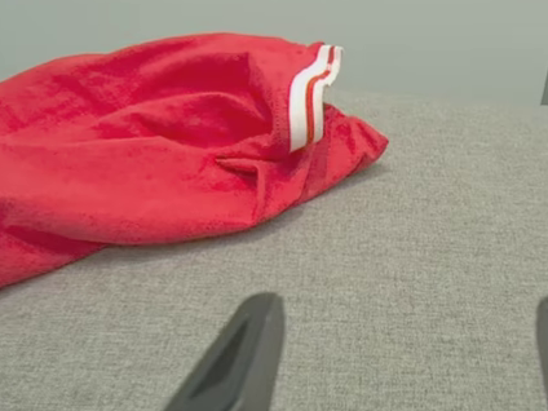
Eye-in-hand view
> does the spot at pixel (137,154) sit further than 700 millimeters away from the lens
no
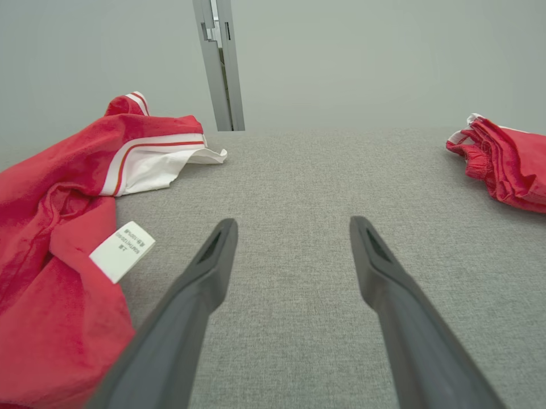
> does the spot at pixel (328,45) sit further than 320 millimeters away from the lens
yes
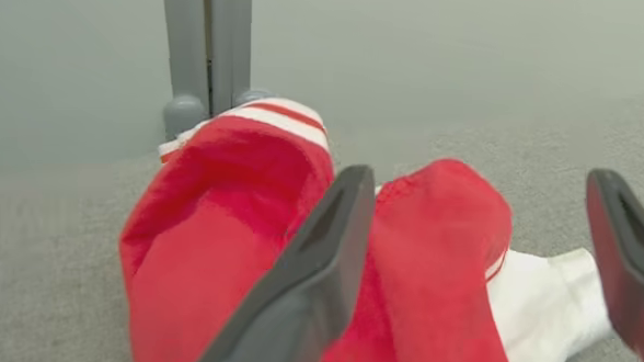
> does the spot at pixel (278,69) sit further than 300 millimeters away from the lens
yes
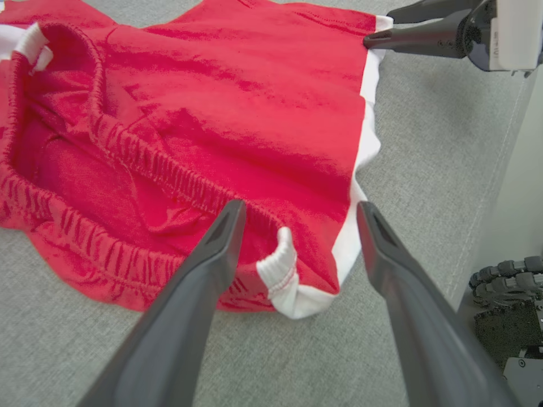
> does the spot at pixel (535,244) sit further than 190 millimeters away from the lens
yes
